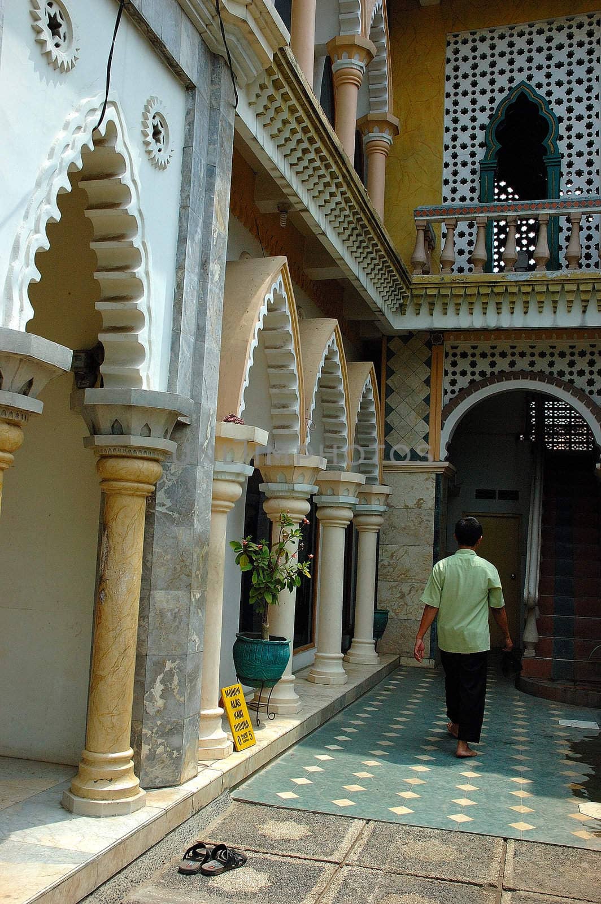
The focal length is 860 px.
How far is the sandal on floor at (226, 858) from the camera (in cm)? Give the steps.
Edges: (199, 870), (245, 855)
Real size: about 19.8 cm
Size in the image = sqrt((245 - 199)^2 + (870 - 855)^2) = 48 px
Depth = focal length * real size / size in the image = 860 * 19.8 / 48 = 354.8 cm
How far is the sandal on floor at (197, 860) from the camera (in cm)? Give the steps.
Edges: (204, 843), (183, 874)
Real size: about 16.0 cm
Size in the image = sqrt((204 - 183)^2 + (874 - 843)^2) = 37 px
Depth = focal length * real size / size in the image = 860 * 16.0 / 37 = 371.9 cm
